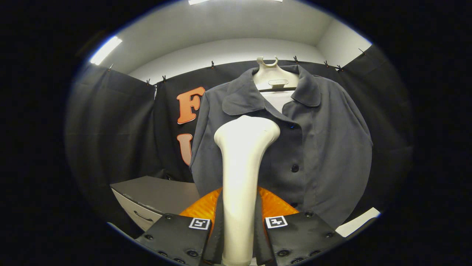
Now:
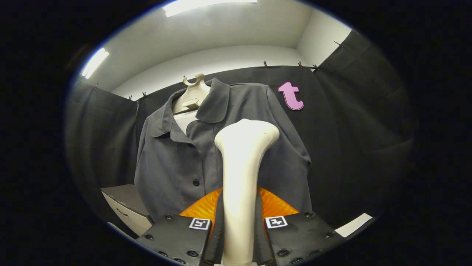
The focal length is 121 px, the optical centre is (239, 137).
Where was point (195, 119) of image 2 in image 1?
[292, 99]
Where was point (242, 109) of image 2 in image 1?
[330, 99]
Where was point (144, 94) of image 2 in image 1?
[164, 77]
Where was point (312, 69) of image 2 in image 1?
[337, 69]
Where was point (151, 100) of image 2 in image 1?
[172, 84]
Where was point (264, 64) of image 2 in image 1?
[293, 59]
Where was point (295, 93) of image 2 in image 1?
hidden
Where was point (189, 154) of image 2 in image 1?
[291, 136]
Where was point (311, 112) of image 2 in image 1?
hidden
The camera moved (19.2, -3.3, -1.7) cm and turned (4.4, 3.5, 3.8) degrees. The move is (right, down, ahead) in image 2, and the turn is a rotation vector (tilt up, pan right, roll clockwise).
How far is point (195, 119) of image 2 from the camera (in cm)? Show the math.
Same point in image 1: (292, 99)
Lens distortion: too large to triangulate
Depth ~ 26.2 cm
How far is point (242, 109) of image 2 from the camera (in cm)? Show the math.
Same point in image 1: (330, 99)
Lens distortion: too large to triangulate
Depth ~ 25.3 cm
